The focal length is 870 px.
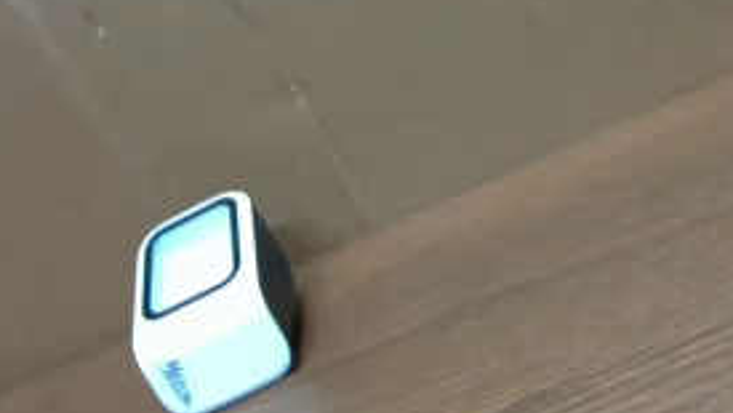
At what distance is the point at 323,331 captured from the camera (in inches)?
22.80

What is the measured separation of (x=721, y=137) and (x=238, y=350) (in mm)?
330

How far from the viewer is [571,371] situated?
1.361ft

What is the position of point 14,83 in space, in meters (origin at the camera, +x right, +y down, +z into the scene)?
(-0.261, -0.092, 0.673)

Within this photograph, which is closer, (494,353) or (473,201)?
(494,353)

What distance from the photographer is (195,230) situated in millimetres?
606

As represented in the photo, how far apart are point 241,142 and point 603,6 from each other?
0.287 metres

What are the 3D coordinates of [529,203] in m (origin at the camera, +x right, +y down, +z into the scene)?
(0.113, -0.002, 0.587)

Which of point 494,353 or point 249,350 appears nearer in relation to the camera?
point 494,353

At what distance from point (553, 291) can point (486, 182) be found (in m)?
0.189

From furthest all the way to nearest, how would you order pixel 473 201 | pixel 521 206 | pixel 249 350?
pixel 473 201 → pixel 521 206 → pixel 249 350

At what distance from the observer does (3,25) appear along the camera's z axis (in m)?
0.653

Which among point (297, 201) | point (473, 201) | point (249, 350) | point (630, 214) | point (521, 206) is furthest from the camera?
point (297, 201)

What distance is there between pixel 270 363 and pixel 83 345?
11.52 inches

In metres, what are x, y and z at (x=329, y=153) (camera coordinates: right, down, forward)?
(-0.026, -0.041, 0.666)

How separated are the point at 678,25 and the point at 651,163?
4.42 inches

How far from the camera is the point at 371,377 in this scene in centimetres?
50.4

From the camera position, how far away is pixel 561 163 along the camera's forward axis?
615mm

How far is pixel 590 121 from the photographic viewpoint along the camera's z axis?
62.8 cm

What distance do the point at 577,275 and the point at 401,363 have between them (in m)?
0.112

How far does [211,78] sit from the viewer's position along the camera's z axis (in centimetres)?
65.1

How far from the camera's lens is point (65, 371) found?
75.5cm

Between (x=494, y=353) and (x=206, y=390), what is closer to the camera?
(x=494, y=353)
